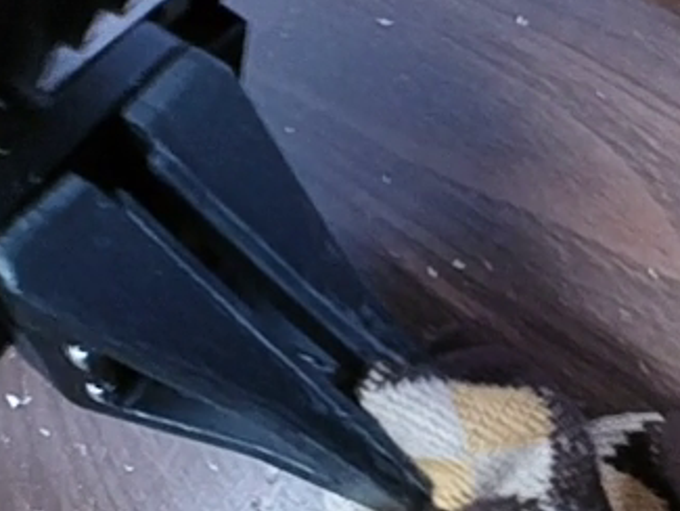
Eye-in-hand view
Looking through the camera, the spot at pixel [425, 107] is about 8 inches away.
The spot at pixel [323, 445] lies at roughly 4 inches from the camera.
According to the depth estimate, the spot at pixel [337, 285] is 4 inches from the camera.
